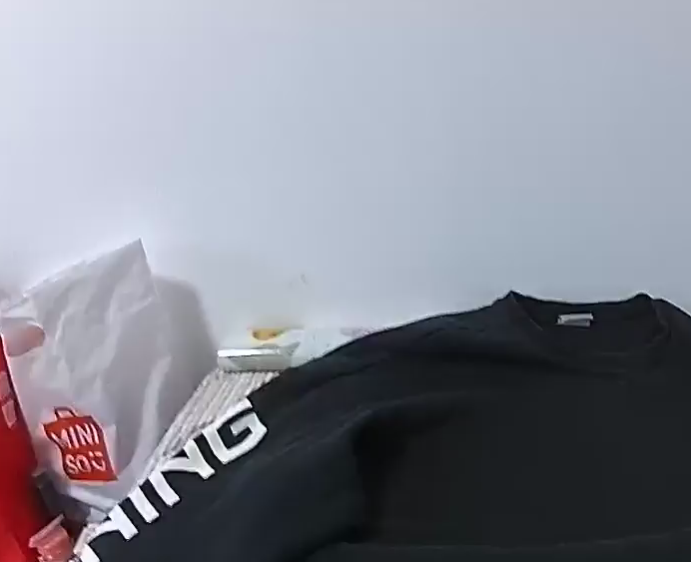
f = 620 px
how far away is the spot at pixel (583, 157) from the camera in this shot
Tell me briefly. Looks like 62.5 centimeters.
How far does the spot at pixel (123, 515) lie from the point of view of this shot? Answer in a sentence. The camera is 46.0 centimeters from the spot at pixel (123, 515).
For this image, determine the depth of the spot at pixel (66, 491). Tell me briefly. Maybe 69.6 centimeters.
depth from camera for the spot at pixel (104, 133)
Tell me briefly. About 71.3 centimeters from the camera.
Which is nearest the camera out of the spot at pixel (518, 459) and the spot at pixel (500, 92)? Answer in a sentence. The spot at pixel (518, 459) is closest.
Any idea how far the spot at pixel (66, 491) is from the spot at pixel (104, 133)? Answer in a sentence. It comes to 43.6 centimeters.
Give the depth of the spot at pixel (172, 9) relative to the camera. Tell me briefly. Somewhere near 65.9 centimeters.
